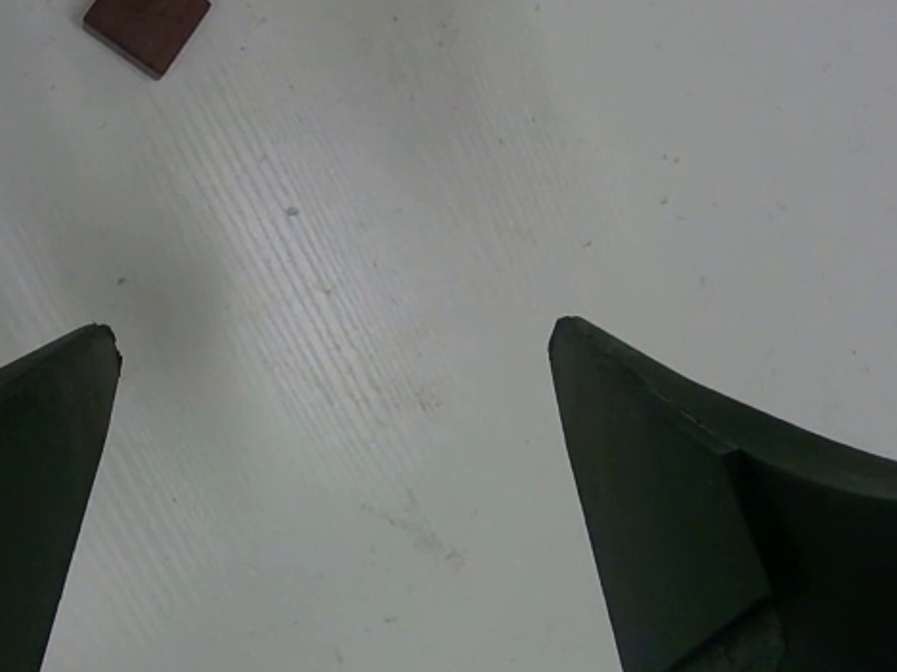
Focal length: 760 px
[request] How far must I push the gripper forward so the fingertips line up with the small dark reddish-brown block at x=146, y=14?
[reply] Counting only the direction the gripper points, the small dark reddish-brown block at x=146, y=14 is ahead of the jaw tips by 128 mm.
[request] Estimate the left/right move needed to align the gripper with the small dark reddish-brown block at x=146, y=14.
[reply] The horizontal offset in the image from the tool tip to the small dark reddish-brown block at x=146, y=14 is 62 mm to the left.
